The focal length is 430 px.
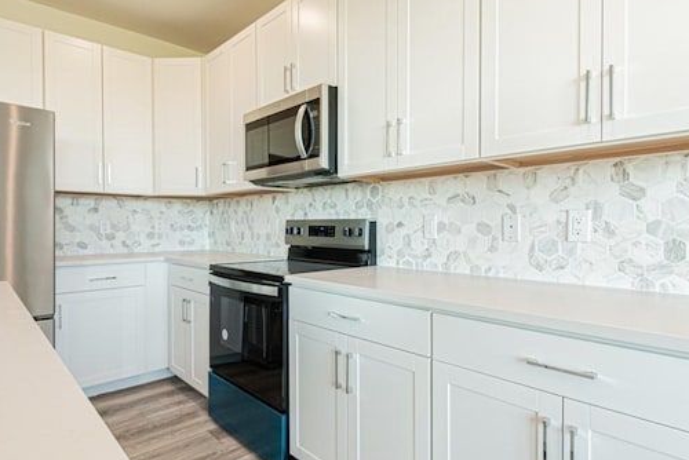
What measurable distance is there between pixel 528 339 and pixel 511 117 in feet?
2.42

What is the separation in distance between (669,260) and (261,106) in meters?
2.13

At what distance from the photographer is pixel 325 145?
204 centimetres

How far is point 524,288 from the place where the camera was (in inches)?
58.6

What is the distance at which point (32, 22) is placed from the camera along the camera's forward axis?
115 inches

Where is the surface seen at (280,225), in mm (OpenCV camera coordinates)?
(-438, -32, 2934)

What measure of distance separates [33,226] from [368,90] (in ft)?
6.43

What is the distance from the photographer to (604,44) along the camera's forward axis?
1219mm

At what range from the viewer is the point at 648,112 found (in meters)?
1.15

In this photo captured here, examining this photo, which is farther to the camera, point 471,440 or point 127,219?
point 127,219

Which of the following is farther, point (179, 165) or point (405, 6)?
point (179, 165)

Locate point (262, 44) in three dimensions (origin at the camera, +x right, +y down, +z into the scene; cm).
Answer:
(-48, -109, 254)

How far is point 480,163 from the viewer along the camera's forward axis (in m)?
1.61

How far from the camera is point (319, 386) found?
1.73m

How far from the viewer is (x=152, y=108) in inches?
125

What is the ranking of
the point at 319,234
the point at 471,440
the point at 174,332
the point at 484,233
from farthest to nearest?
the point at 174,332 → the point at 319,234 → the point at 484,233 → the point at 471,440

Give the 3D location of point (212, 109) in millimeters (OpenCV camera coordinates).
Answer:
(-944, -865, 3099)

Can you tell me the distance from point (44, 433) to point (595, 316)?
1115mm

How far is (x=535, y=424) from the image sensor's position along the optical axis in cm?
109

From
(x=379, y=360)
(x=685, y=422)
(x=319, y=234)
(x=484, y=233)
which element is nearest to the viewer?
(x=685, y=422)

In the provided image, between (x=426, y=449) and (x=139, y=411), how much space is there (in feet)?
6.46

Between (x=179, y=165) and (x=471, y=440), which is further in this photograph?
(x=179, y=165)

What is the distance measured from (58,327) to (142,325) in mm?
486
